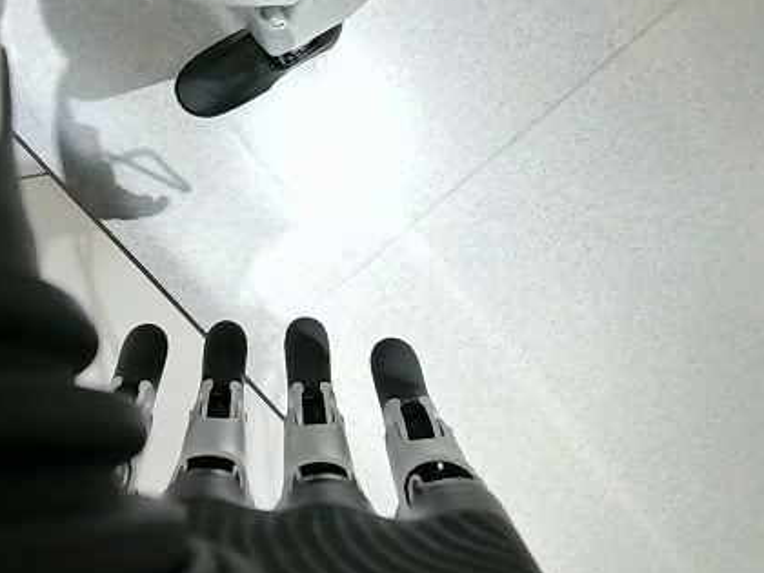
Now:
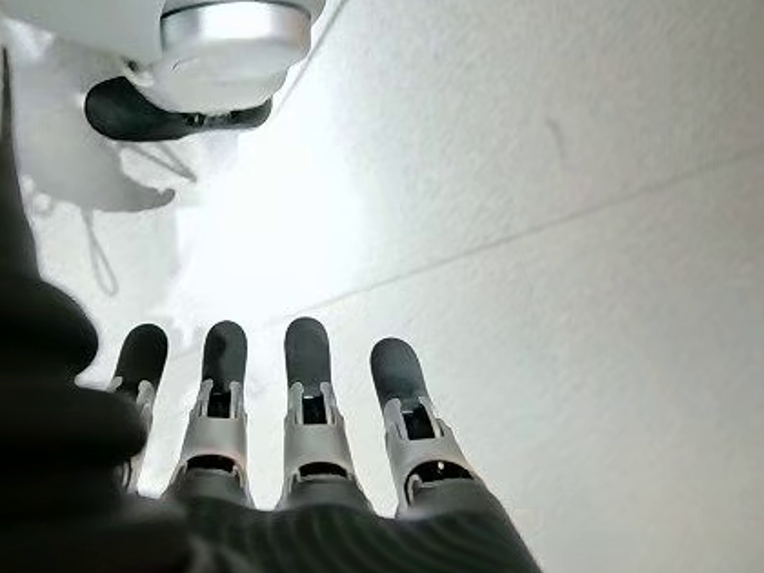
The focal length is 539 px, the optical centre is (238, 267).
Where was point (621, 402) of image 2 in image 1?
out of view
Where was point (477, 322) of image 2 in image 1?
[613, 147]
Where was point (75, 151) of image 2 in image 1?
[180, 142]
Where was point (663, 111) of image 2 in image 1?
out of view
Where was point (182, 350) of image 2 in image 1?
[339, 281]
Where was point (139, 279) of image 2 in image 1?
[277, 232]
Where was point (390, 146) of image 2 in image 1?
[467, 12]
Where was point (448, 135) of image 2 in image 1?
out of view
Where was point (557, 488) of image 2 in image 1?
[746, 275]
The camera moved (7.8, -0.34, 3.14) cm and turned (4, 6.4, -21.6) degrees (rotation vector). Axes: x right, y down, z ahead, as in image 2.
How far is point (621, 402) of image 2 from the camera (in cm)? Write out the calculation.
In image 1: out of view, so can't triangulate
Estimated depth ≈ 53.9 cm
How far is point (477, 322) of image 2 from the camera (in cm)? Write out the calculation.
In image 1: (613, 147)
Lens distortion: small
Without the rotation = (613, 147) rotated by (-4, -6.4, 21.6) degrees = (539, 316)
Parallax in x = 539 - 477 = 62 px
Pixels from centre = 539 - 238 = 301 px
Depth = (focal length * move right - pixels from centre * move ahead) / parallax = (539 * 7.8 - 301 * 3.14) / 62 = (4204.2 - 945.14) / 62 = 3259.06 / 62 = 52.6 cm
